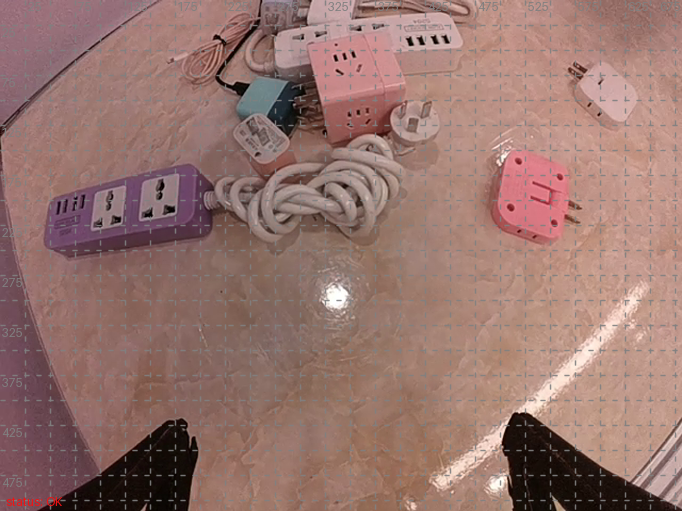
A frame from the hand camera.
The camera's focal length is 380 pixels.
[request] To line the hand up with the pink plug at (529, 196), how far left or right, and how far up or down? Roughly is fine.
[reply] 14 centimeters right, then 2 centimeters up
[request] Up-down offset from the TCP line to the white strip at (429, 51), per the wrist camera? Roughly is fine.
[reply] 12 centimeters up
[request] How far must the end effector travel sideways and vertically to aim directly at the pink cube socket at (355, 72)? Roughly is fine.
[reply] 1 centimeter right, then 10 centimeters up
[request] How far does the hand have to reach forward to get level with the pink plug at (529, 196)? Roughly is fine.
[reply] 18 centimeters
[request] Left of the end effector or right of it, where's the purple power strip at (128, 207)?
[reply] Left
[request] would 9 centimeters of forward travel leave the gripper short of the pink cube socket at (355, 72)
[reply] Yes
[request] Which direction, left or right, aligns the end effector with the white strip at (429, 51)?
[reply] Right
